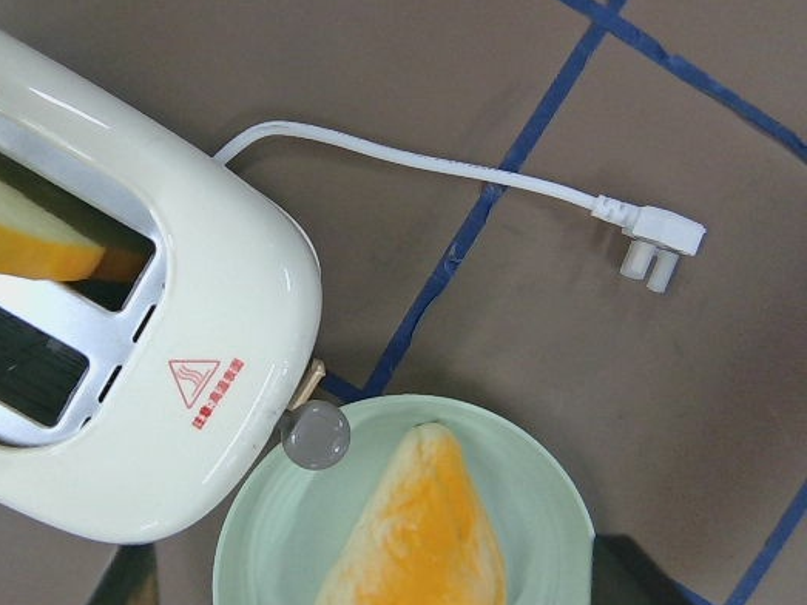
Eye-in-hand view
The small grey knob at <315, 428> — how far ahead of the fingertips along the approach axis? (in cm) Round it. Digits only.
9
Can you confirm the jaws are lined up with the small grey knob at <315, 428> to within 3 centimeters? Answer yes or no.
Yes.
